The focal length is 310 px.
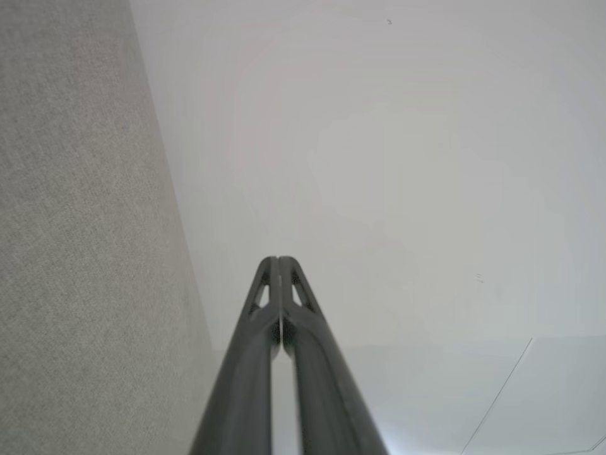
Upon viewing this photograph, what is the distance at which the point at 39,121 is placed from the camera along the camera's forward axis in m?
0.172

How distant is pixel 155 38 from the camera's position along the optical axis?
0.471m

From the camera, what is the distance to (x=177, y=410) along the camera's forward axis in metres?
0.378

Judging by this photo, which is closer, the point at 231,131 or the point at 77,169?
the point at 77,169

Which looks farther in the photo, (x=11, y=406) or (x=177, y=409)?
(x=177, y=409)

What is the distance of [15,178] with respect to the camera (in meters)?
0.155

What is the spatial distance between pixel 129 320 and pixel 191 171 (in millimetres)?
381

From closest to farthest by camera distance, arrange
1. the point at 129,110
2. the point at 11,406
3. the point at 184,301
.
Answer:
the point at 11,406, the point at 129,110, the point at 184,301

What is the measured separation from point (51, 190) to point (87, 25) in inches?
5.66

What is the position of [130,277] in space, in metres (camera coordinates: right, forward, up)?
(-0.157, 0.274, -0.046)

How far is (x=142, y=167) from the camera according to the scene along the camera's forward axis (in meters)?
0.308

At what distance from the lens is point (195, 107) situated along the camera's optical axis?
0.528m

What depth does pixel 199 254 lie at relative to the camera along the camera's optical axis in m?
0.683

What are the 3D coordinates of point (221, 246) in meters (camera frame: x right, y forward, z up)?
(-0.181, 0.677, -0.040)

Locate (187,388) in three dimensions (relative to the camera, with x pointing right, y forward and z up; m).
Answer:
(-0.158, 0.420, -0.221)

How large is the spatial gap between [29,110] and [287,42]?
15.96 inches

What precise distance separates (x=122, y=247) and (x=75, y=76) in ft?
0.453

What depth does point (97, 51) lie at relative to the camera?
23.5 centimetres

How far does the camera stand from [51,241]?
0.180 m

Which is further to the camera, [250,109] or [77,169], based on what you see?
[250,109]

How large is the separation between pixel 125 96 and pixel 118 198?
4.06 inches

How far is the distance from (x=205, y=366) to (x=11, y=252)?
17.28 inches

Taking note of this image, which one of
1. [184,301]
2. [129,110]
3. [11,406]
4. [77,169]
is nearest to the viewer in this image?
[11,406]
